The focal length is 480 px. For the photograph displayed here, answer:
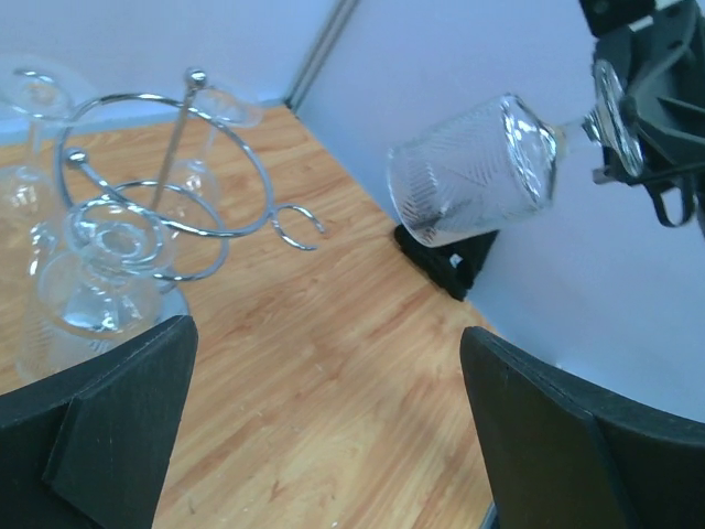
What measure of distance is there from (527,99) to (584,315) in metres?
0.374

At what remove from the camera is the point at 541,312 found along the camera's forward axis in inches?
34.25

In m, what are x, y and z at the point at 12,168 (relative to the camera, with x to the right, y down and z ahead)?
(-0.257, -0.073, 0.344)

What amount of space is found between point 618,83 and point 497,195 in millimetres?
111

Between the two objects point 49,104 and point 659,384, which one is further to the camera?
point 659,384

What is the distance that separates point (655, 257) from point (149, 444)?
81.5 centimetres

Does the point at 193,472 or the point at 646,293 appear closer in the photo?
the point at 193,472

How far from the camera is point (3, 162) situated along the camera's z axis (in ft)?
1.696

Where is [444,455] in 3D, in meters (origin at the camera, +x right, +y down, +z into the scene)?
(0.117, 0.244, 0.611)

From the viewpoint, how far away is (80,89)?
1.040ft

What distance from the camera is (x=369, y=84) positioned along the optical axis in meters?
0.892

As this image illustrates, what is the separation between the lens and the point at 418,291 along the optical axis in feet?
2.604

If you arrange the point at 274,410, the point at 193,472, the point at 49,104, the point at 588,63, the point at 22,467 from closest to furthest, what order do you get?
the point at 22,467, the point at 49,104, the point at 193,472, the point at 274,410, the point at 588,63

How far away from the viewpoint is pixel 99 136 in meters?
0.623

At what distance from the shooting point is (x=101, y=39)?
0.564 metres

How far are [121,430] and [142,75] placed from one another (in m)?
0.687

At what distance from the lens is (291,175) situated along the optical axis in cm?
79.9

